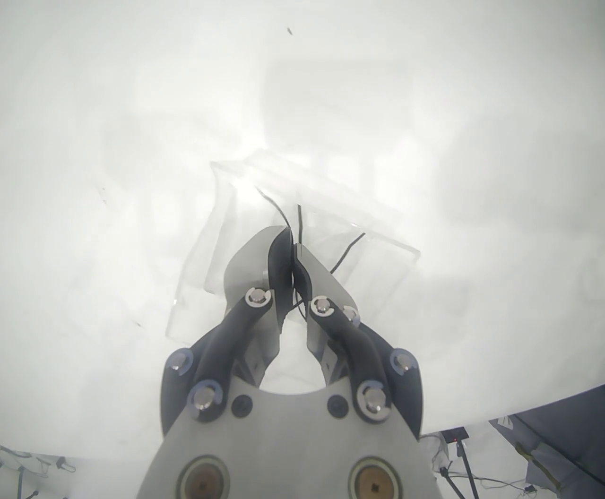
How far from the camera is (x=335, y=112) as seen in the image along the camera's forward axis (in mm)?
114

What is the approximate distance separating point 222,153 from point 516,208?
175 mm

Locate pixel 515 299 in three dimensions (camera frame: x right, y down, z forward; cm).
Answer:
(15.8, 3.6, 15.2)

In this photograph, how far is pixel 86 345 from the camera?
0.608ft

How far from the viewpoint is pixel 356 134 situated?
0.385 ft

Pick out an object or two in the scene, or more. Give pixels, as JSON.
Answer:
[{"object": "clear bag", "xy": [378, 265]}, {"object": "zip tie", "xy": [298, 222]}]

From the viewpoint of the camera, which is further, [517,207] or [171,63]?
[517,207]

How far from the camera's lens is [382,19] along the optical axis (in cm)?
9.8

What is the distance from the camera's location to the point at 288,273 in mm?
111

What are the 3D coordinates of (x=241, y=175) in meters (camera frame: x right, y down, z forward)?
(-0.030, -0.042, 0.128)

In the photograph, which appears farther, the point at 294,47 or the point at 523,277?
the point at 523,277

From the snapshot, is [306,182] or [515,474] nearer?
[306,182]

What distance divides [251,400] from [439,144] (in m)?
0.144

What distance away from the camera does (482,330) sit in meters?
0.163

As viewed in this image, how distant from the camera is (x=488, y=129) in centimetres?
11.3

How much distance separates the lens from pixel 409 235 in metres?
0.137

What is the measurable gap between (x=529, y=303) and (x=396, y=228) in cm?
12.2

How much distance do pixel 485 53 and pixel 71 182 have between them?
24.3 centimetres
